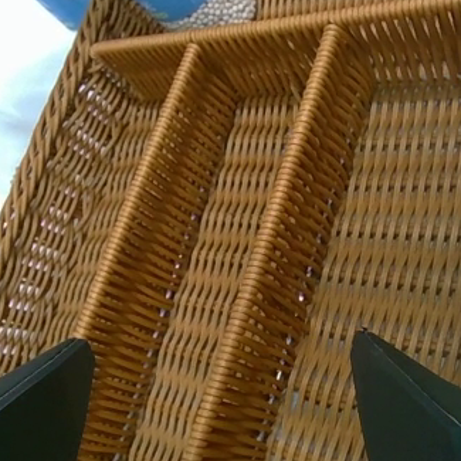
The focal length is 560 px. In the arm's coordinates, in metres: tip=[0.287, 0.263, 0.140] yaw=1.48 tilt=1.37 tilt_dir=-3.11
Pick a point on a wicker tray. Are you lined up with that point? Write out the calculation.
Wicker tray: at (239, 196)
Going straight down, the gripper lands at: (367, 420)
Gap right in the picture ~ -0.058 m
Gap up in the picture ~ 0.129 m
Picture right, in the arm's axes = (cos(yaw), sin(yaw)) = (cos(1.48), sin(1.48)) = (0.091, 0.996)
Picture up, in the arm's axes = (-sin(yaw), cos(yaw)) = (-0.996, 0.091)
Move = gap right * picture right + gap up * picture up = -0.058 * (0.091, 0.996) + 0.129 * (-0.996, 0.091) = (-0.134, -0.046) m
New position = tip + move = (0.287, 0.263) + (-0.134, -0.046) = (0.153, 0.217) m
Length of the move = sqrt((-0.134)**2 + (-0.046)**2) = 0.142 m
Lined up (within 0.02 m)? 0.142 >= 0.02, so no
